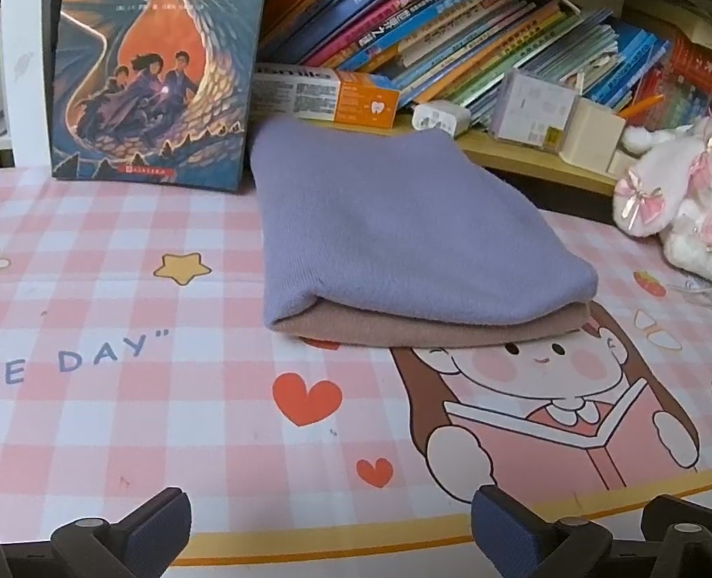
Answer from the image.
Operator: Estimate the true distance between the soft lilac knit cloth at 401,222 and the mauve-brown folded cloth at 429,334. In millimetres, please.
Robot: 78mm.
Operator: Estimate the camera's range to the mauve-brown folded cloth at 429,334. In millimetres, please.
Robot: 285mm.
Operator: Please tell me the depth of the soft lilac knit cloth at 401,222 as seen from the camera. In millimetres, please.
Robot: 324mm.
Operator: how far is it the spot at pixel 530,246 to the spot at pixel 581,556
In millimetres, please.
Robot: 239mm.
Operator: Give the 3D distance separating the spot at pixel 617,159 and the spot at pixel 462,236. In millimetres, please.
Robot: 328mm.
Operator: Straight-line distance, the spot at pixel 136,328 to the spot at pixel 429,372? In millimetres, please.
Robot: 161mm.
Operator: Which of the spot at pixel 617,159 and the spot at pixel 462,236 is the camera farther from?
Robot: The spot at pixel 617,159.
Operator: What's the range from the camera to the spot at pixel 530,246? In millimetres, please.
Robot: 294mm.
